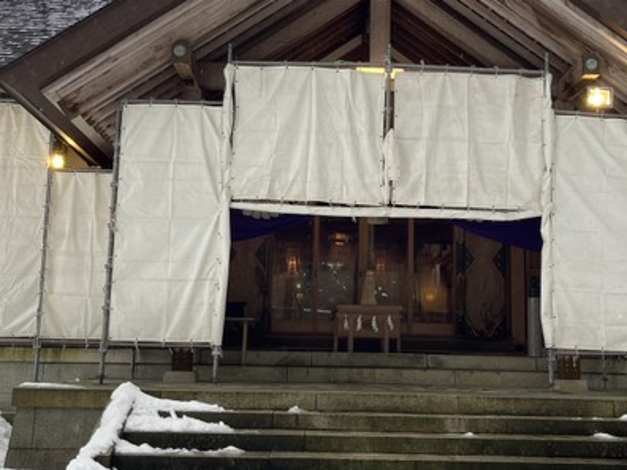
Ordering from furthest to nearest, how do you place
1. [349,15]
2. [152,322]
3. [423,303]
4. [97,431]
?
[423,303] → [349,15] → [152,322] → [97,431]

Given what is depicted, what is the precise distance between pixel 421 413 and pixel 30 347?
5134mm

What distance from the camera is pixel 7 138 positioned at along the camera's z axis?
30.6ft

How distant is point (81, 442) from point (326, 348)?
5.15 meters

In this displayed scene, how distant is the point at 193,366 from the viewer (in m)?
8.30

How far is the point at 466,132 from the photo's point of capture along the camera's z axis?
787 cm

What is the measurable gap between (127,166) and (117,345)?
202 cm

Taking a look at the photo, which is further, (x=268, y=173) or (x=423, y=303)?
(x=423, y=303)

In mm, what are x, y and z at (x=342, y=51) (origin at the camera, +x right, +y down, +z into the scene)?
(473, -2915, 11008)

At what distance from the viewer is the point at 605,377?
335 inches

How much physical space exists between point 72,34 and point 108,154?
2.48m

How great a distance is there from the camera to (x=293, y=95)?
25.9 ft

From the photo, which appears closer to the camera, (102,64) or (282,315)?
(102,64)

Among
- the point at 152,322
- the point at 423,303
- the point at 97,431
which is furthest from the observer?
the point at 423,303

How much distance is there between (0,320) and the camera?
29.4ft

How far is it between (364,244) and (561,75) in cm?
418

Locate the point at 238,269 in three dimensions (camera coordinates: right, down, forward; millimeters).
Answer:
(-1237, 577, 11541)

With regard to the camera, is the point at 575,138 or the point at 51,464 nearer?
the point at 51,464

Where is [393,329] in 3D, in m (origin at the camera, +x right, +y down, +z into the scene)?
(1.18, 1.40, 10.16)

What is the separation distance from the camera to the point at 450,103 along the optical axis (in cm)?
791

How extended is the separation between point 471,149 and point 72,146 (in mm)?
4981

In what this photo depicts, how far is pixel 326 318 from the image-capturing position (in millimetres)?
11861

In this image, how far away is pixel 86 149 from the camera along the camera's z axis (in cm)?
903
